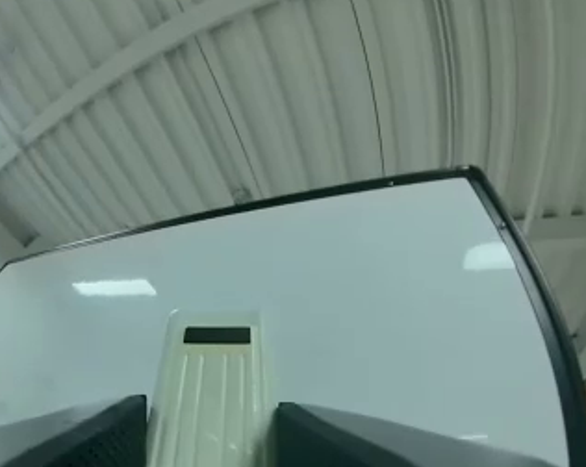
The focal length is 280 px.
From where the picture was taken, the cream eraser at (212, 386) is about 9.5 cm away.
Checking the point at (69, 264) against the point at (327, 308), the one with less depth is the point at (327, 308).
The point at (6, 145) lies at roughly 137.1 cm from the camera.
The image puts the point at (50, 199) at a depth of 174.1 cm.
